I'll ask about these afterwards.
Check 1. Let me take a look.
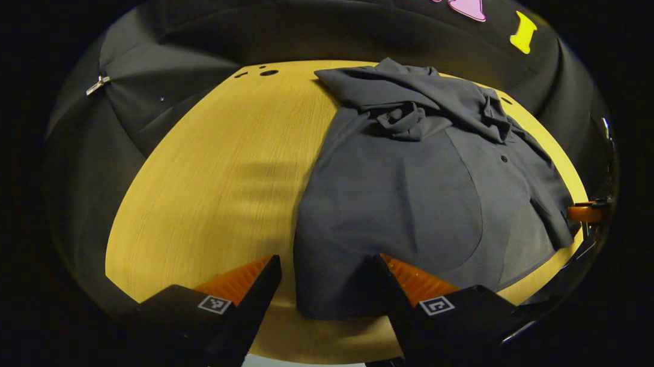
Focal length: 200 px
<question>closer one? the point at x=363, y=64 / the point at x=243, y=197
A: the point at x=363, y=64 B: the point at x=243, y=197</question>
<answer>B</answer>
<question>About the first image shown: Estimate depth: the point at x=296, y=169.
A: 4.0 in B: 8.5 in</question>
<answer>B</answer>
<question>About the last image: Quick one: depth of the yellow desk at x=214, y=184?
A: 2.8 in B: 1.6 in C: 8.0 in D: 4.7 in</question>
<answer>C</answer>
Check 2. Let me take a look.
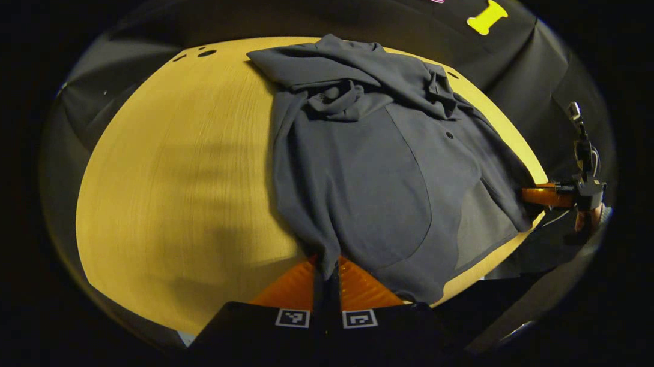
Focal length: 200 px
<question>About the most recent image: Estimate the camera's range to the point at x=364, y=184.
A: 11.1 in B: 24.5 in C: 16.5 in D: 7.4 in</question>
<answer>D</answer>
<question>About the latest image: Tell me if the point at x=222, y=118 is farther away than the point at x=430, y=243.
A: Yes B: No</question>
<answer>A</answer>
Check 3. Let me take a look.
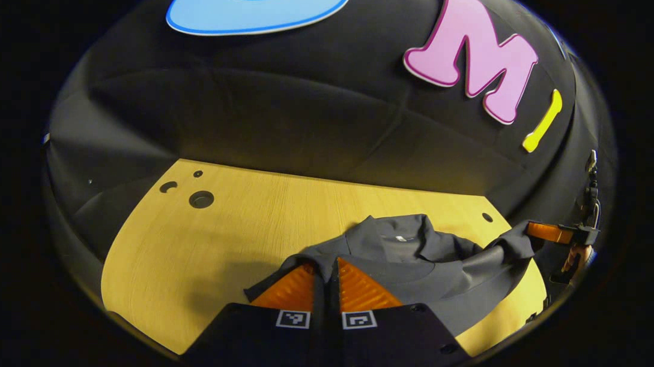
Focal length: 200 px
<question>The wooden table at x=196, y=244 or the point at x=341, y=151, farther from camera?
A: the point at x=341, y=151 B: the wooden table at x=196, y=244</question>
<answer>A</answer>
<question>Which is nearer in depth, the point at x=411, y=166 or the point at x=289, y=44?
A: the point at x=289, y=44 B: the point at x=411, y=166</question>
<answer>A</answer>
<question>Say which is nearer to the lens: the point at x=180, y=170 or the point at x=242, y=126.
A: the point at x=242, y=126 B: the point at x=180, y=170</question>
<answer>A</answer>
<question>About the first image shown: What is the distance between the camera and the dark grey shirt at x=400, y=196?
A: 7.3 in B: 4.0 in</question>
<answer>A</answer>
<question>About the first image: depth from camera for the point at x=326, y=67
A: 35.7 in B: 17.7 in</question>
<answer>B</answer>
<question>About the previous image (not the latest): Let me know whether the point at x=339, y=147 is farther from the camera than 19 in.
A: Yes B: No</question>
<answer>B</answer>
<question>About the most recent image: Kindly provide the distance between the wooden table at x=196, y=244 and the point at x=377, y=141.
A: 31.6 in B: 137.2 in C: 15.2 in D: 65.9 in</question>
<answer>C</answer>
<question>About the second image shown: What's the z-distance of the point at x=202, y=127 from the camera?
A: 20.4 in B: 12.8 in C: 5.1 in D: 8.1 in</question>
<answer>D</answer>
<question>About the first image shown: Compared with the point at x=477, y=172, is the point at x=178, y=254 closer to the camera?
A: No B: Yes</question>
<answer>B</answer>
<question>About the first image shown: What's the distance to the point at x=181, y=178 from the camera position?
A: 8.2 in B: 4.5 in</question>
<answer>A</answer>
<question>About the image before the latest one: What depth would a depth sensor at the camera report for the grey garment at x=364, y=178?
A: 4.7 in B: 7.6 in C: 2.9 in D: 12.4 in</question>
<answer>B</answer>
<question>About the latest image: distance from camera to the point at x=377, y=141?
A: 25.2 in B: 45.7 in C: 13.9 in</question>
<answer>C</answer>
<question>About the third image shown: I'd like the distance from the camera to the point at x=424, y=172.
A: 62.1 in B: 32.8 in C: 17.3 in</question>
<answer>C</answer>
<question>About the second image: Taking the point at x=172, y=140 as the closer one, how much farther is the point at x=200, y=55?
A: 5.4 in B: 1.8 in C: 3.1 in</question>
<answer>A</answer>
